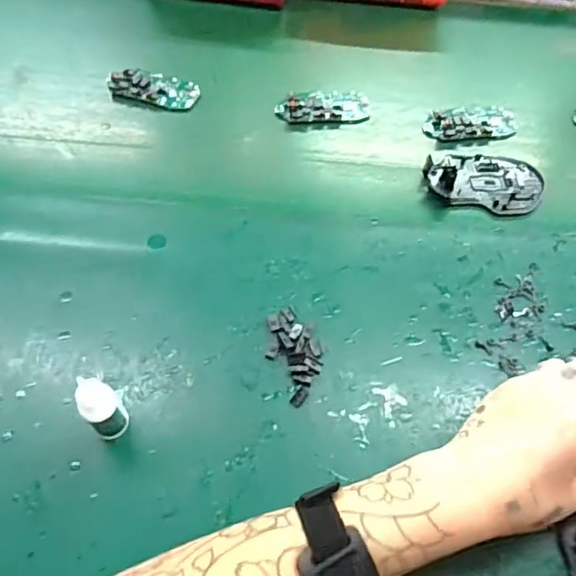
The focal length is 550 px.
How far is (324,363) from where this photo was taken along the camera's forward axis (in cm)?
41.3

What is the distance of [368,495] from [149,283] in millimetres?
234

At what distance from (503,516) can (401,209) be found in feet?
0.89

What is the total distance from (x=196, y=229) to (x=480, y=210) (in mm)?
258

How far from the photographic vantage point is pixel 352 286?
17.68 inches

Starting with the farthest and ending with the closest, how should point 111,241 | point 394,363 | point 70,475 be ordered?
point 111,241, point 394,363, point 70,475

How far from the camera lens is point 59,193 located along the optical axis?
0.50m

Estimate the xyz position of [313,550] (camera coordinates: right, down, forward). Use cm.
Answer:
(1.4, 13.2, 29.4)

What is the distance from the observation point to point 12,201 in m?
0.49

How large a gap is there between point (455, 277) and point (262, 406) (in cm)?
19.0

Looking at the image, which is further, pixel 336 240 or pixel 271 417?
pixel 336 240

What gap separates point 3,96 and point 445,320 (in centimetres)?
49.4

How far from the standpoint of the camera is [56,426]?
15.21 inches

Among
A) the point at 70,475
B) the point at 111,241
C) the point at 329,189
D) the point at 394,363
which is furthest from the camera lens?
the point at 329,189

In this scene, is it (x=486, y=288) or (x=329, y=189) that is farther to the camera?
(x=329, y=189)

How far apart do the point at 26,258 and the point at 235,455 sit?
0.24 metres

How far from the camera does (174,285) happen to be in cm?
44.6

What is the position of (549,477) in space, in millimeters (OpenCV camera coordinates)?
(148, 106, 318)

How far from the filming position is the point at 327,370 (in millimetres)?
411

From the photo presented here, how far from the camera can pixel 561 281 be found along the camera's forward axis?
0.46 m

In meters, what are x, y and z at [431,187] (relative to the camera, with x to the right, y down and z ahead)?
(0.137, -0.096, 0.513)

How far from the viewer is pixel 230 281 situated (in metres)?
0.45
